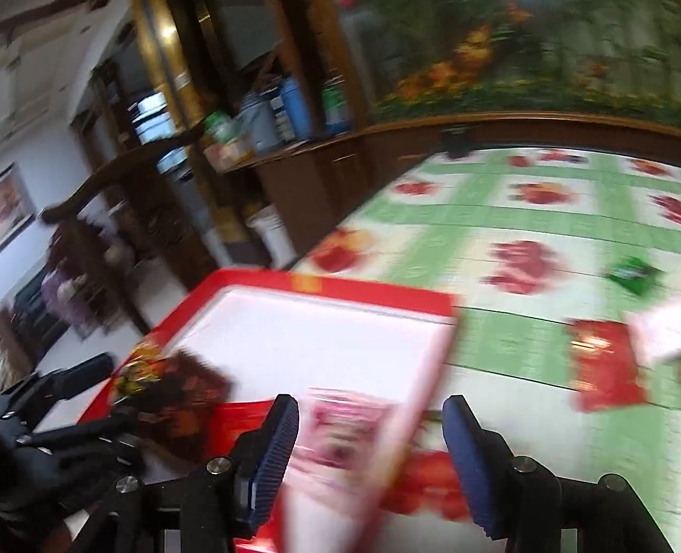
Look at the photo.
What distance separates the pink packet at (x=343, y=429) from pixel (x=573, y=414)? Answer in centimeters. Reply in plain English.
13.1 cm or so.
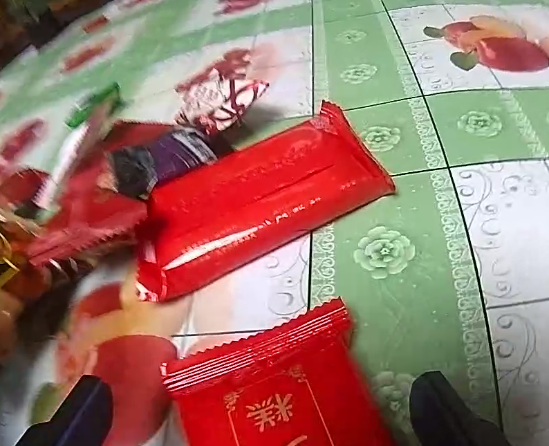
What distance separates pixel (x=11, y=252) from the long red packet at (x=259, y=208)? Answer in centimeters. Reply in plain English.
11.1 cm or so.
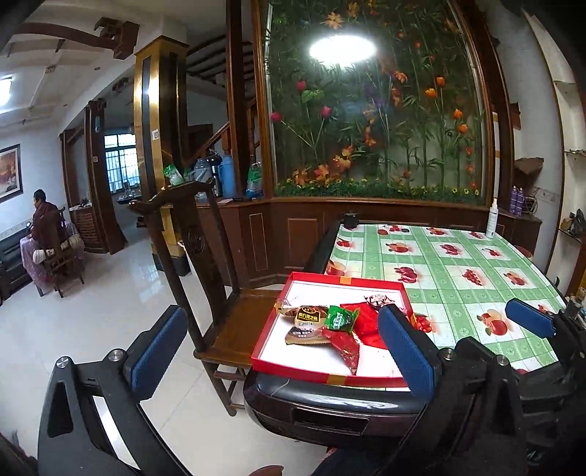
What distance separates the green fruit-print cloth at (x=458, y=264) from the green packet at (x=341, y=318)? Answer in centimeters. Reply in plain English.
50.3 cm or so.
